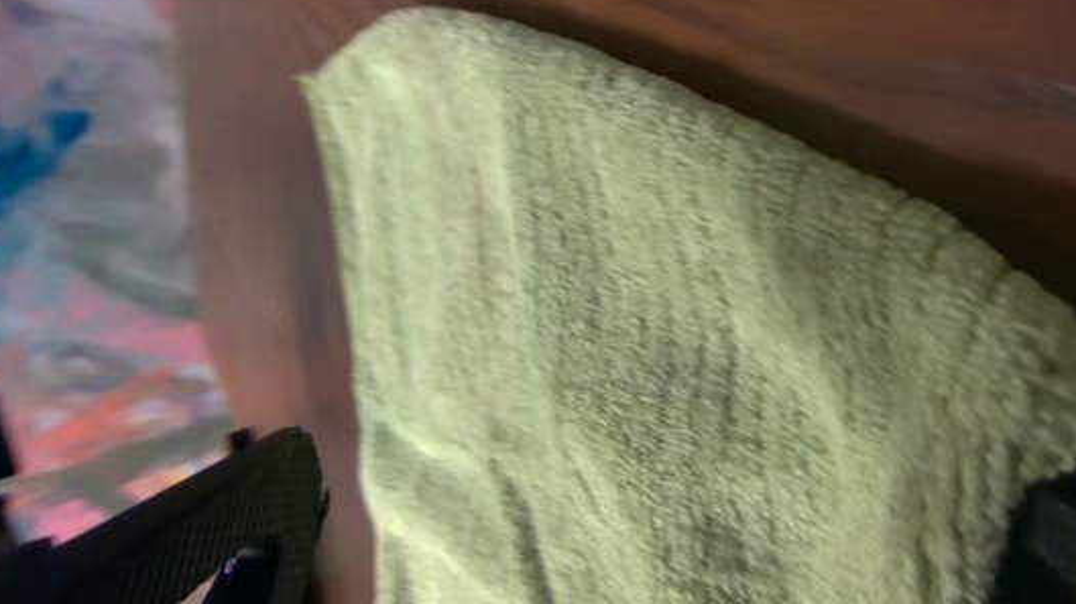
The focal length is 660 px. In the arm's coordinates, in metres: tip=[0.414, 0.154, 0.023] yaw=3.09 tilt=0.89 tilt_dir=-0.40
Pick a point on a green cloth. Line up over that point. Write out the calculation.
Green cloth: pixel (725, 389)
Where the gripper would land: (783, 409)
Error right in the picture ~ -0.015 m
Error up in the picture ~ -0.001 m
Picture right, in the arm's axes = (cos(yaw), sin(yaw)) = (cos(3.09), sin(3.09)) = (-0.999, 0.052)
Picture up, in the arm's axes = (-sin(yaw), cos(yaw)) = (-0.052, -0.999)
Move = error right * picture right + error up * picture up = -0.015 * (-0.999, 0.052) + (-0.001) * (-0.052, -0.999) = (0.015, 0.000) m
Goal = tip + move = (0.414, 0.154) + (0.015, 0.000) = (0.429, 0.154) m
Length of the move = sqrt(0.015**2 + 0.000**2) = 0.015 m
Lined up before moving (within 0.02 m)? 0.015 < 0.02, so yes
